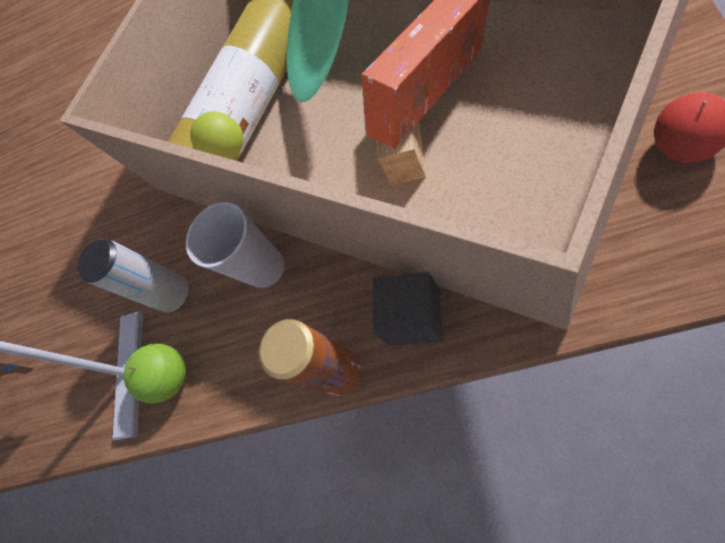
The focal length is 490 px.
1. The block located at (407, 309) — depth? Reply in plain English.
The block located at (407, 309) sits about 485 mm away.
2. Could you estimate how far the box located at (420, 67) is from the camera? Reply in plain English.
495 mm or so.
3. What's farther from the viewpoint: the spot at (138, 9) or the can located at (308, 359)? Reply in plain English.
It's the spot at (138, 9).
